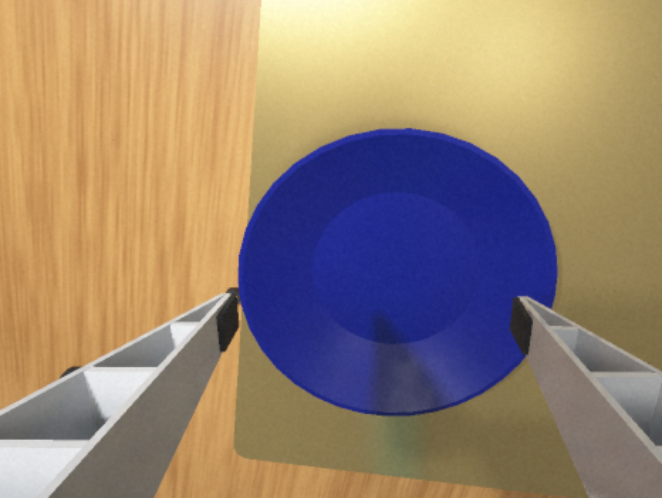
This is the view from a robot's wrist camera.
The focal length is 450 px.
From the camera's point of view, is the plate at (x=394, y=271) more than 0.2 m away? Yes or no?

Yes.

the depth at the surface at (x=424, y=17)?

0.215 m.

Estimate depth: the surface at (x=212, y=484).

0.356 m.

